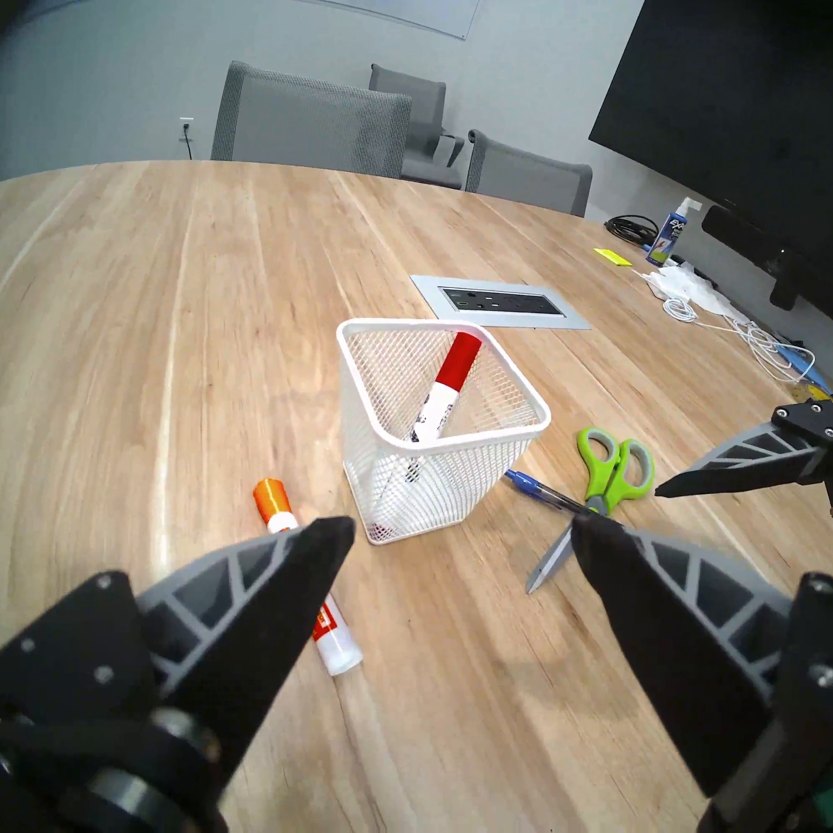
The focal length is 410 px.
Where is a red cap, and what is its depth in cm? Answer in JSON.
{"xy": [456, 365], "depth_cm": 25.0}
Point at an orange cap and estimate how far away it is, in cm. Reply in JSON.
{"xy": [270, 496], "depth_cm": 23.5}
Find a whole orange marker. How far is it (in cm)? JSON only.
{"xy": [333, 640], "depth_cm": 18.8}
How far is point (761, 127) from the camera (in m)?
0.822
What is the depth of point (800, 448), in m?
0.173
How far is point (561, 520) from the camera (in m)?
0.310
